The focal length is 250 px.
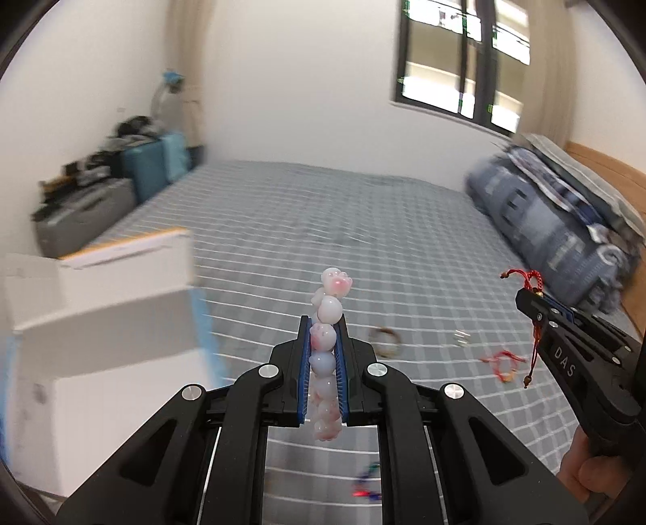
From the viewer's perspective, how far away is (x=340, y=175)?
3.666ft

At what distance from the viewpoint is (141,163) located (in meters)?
0.771

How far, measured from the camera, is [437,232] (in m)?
0.818

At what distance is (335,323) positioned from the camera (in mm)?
120

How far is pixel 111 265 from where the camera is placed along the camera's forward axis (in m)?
0.384

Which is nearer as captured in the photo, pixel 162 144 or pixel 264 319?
pixel 264 319

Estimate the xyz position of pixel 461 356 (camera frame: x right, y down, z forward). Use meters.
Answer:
(0.243, 0.158, 0.359)

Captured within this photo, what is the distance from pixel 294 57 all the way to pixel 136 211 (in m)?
0.988

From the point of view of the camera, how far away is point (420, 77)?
918 mm

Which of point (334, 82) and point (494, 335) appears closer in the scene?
point (494, 335)

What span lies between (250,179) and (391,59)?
0.895 meters

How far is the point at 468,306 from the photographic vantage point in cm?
48.3

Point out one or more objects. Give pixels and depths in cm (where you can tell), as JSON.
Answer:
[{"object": "open white box", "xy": [101, 291]}, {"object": "pink bead bracelet", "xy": [328, 311]}, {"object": "grey checked bed", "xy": [404, 226], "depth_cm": 82.4}]

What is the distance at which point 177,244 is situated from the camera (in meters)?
0.463

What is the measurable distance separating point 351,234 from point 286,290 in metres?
0.326

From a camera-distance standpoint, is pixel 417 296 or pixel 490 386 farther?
pixel 417 296

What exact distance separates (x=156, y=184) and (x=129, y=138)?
0.890ft

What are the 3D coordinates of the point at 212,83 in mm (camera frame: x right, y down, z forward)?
(-567, -951, 948)
